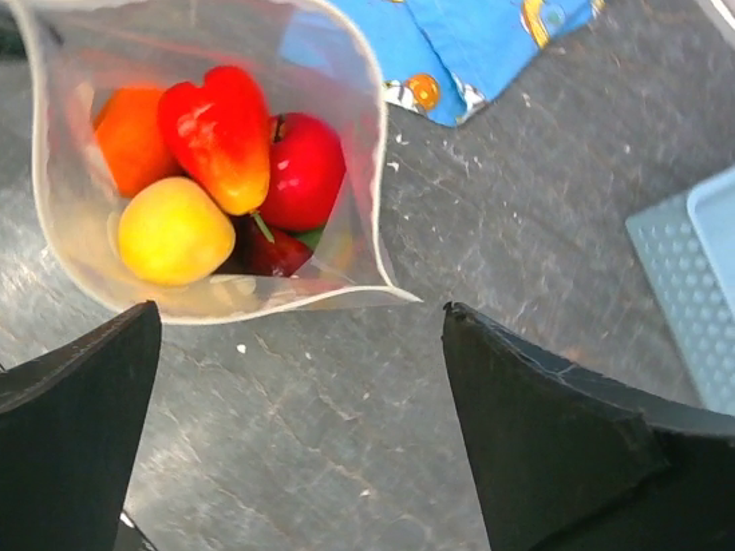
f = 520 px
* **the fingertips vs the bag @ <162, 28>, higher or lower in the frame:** lower
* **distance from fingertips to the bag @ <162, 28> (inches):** 6
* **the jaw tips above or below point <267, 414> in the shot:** above
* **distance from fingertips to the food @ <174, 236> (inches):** 5
